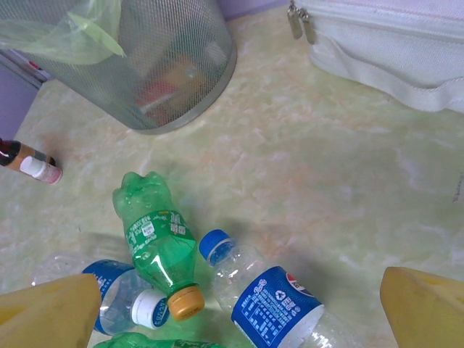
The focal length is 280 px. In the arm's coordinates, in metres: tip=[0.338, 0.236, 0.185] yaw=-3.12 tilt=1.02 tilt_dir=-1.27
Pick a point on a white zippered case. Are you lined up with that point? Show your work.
White zippered case: at (384, 51)
Going straight down, the gripper lands at: (314, 310)
Gap right in the picture ≈ 0.094 m
Gap up in the picture ≈ 0.193 m
Picture right, in the arm's axes = (cos(yaw), sin(yaw)) = (cos(-3.12), sin(-3.12)) = (-1.000, -0.022)
Picture up, in the arm's axes = (-sin(yaw), cos(yaw)) = (0.022, -1.000)
Move = gap right × picture right + gap up × picture up = 0.094 × (-1.000, -0.022) + 0.193 × (0.022, -1.000) = (-0.090, -0.195) m
Goal = tip + move = (0.338, 0.236) + (-0.090, -0.195) = (0.248, 0.041) m
Distance to move = √((-0.090)² + (-0.195)²) = 0.215 m
Lined up (within 0.02 m)? 0.215 ≥ 0.02, so no
